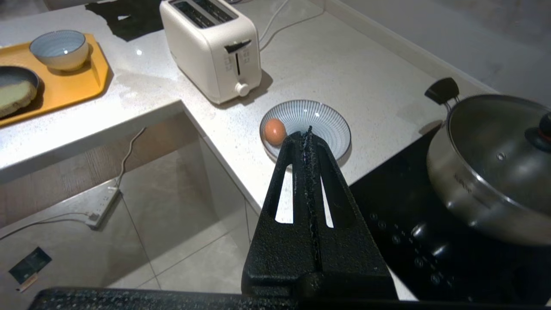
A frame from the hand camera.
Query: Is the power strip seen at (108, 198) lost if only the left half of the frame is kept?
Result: No.
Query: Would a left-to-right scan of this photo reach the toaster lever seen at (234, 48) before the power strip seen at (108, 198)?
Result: No.
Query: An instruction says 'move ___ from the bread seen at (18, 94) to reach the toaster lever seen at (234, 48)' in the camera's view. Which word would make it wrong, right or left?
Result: Left.
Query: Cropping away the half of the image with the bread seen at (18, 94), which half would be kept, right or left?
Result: Right.
